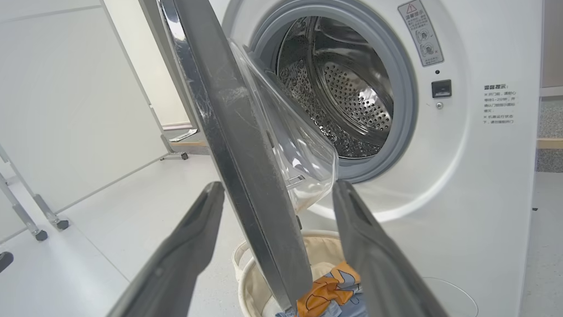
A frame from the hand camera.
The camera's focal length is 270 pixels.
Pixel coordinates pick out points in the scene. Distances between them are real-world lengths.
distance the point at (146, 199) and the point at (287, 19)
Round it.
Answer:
Around 62 in.
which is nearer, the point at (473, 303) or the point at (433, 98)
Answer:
The point at (433, 98).
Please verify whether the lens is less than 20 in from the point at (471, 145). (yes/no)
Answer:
Yes.
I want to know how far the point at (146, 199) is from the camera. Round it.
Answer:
Around 67 in.
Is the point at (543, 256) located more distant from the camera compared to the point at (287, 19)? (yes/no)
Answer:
Yes.
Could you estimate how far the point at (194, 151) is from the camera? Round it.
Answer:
Around 90 in.
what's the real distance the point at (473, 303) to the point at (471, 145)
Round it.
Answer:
Around 12 in.
